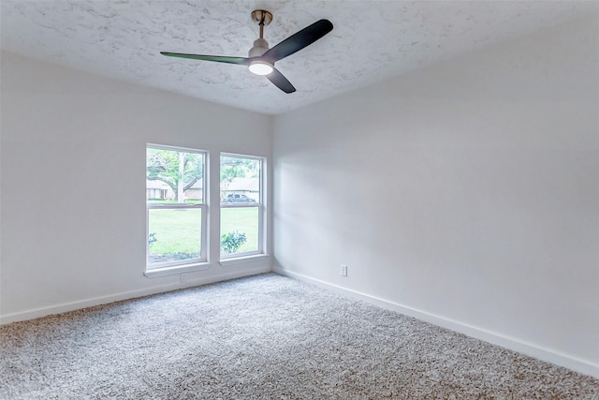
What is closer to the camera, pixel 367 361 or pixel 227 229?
pixel 367 361

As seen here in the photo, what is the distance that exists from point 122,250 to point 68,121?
4.78ft

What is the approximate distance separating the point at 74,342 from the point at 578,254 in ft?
12.7

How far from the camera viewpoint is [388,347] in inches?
92.1

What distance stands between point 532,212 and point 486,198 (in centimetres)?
33

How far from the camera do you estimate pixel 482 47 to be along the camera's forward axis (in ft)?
8.09

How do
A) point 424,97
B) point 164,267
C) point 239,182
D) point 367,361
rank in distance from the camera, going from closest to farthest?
point 367,361, point 424,97, point 164,267, point 239,182

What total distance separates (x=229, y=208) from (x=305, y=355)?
2.57 meters

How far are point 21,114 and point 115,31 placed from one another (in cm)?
133

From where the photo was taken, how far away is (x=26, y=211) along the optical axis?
2.76 metres

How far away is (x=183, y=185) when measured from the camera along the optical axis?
3.87 metres

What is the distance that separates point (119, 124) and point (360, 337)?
132 inches

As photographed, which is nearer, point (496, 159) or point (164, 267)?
point (496, 159)

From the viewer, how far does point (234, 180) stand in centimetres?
436

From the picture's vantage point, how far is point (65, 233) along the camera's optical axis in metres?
2.96

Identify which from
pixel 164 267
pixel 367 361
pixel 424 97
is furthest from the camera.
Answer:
pixel 164 267

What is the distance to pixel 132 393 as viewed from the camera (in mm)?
1753

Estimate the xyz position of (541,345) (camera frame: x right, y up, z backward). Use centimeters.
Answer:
(181, -109, -218)

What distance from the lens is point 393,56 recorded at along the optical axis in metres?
2.68

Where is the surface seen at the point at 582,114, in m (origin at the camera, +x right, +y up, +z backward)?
(1.97, 0.59, -2.03)

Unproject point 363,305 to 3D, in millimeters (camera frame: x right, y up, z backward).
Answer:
(709, -1170, -3221)

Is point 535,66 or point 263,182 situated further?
point 263,182

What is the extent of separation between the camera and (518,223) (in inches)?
90.3
